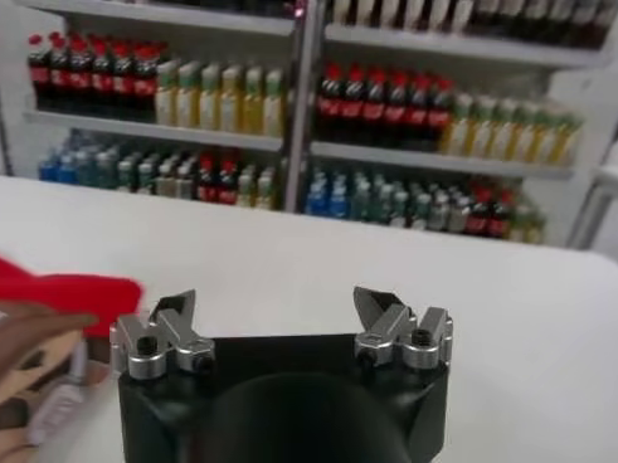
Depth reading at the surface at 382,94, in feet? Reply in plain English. The camera is 4.5 ft from the surface at 382,94.
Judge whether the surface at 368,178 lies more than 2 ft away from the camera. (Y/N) Y.
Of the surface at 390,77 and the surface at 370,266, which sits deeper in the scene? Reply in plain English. Looks like the surface at 390,77.
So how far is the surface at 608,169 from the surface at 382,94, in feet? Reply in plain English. roughly 2.3 ft
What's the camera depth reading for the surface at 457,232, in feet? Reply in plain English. Somewhere near 5.0 ft.
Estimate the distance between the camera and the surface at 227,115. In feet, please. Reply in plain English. 4.5 ft, roughly.
